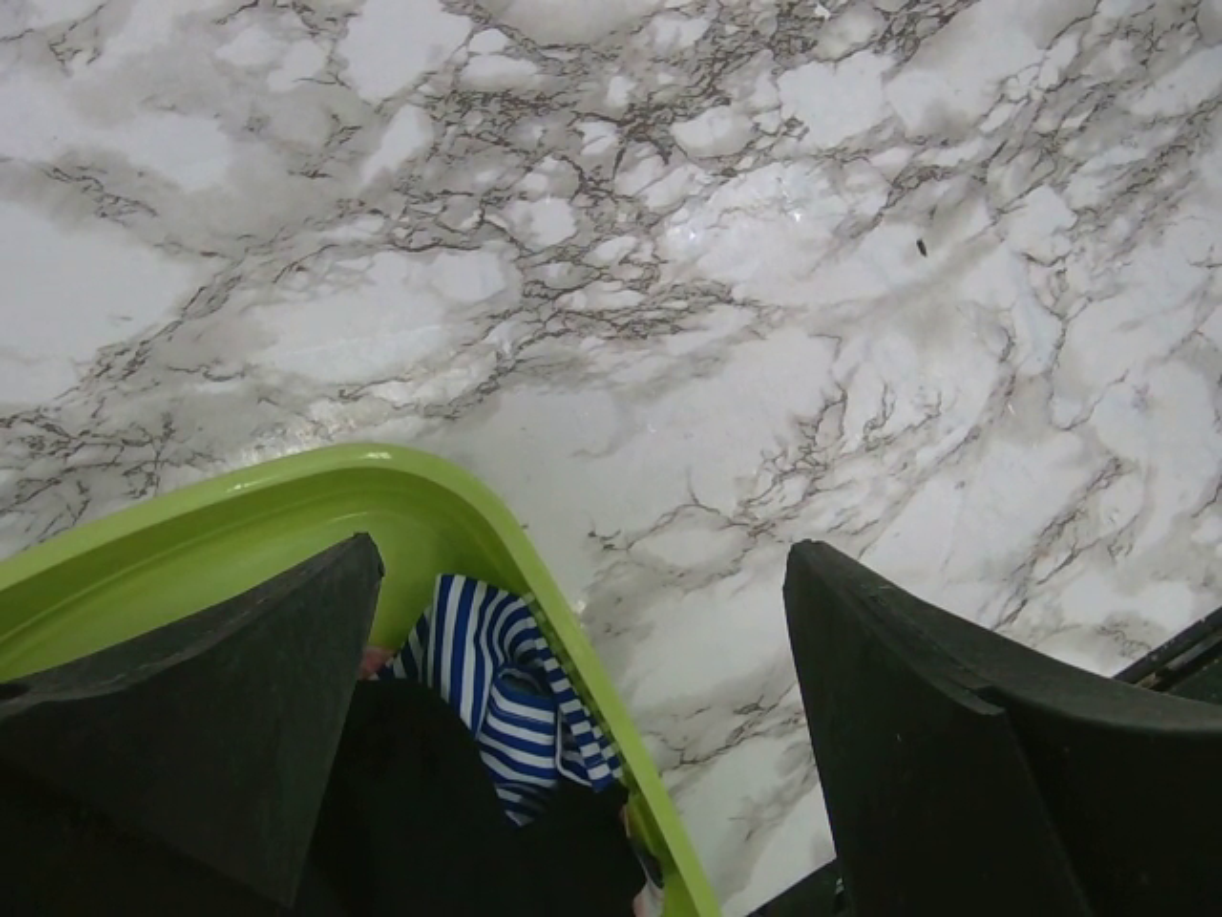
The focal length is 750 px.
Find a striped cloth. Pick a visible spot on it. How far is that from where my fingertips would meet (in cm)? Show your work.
Where the fingertips would meet: at (583, 562), depth ≈ 14.9 cm
Striped cloth: at (478, 648), depth ≈ 30.2 cm
Forward = object depth - fingertip depth = 30.2 - 14.9 = 15.3 cm
Right of the fingertips ≈ -4.9 cm
Down from the fingertips ≈ 5.4 cm
Distance = √(forward² + right² + down²) = √(15.3² + (-4.9)² + 5.4²) = 16.9 cm
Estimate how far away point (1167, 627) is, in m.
0.44
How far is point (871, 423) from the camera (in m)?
0.38
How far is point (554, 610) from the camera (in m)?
0.27
